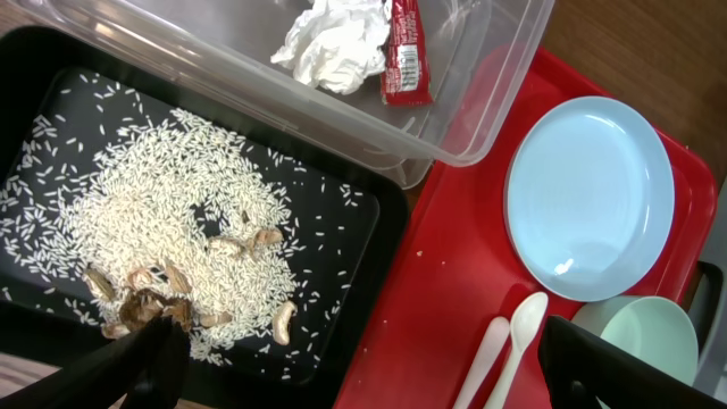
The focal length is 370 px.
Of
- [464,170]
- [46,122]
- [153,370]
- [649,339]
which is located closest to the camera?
[153,370]

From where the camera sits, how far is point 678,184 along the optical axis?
0.380 metres

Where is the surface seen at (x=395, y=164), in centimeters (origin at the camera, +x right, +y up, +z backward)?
(2.6, 3.4, -30.3)

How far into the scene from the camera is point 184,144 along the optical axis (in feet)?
0.867

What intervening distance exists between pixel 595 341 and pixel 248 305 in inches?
9.76

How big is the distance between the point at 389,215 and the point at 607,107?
23.4 cm

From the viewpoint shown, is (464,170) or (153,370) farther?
(464,170)

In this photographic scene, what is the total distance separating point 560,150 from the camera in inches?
13.48

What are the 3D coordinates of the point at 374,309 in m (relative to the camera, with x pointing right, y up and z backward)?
(0.008, -0.079, -0.283)

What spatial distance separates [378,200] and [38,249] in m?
0.240

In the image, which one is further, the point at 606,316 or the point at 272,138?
the point at 606,316

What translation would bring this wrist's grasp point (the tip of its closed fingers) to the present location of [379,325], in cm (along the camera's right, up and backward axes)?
(1.4, -6.5, -21.1)

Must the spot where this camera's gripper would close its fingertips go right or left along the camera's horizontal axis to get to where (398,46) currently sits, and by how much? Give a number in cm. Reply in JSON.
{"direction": "right", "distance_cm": 2.6}

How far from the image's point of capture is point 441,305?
0.319m

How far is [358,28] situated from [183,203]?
0.576 feet

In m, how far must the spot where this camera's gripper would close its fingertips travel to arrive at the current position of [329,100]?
0.133

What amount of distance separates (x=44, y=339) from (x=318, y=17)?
0.921 feet

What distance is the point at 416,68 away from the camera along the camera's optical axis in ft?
0.919

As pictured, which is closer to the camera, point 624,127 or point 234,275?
point 234,275

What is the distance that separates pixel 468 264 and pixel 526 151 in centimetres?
11.5

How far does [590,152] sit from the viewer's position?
0.351m

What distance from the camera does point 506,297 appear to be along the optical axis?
0.335 metres

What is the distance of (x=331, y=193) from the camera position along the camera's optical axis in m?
0.293

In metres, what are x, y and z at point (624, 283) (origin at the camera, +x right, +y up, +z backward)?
(0.249, -0.074, -0.348)

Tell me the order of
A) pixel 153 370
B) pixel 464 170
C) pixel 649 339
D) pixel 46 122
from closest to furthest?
pixel 153 370 < pixel 46 122 < pixel 464 170 < pixel 649 339

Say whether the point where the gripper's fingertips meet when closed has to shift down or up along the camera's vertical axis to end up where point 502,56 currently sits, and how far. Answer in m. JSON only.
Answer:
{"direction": "up", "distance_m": 0.128}

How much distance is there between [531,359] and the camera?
0.344m
